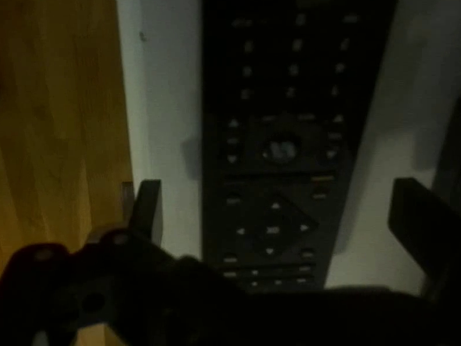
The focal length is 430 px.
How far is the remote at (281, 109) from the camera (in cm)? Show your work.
Actual size ≈ 5.9 cm
Opposite edges: (201, 109), (368, 109)
Apparent size = 368 − 201 = 167 px
Depth = focal length × actual size / apparent size = 430 × 5.9 / 167 = 15.2 cm
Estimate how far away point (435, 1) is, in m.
0.134
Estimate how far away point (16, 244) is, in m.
1.027
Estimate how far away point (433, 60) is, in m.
0.146
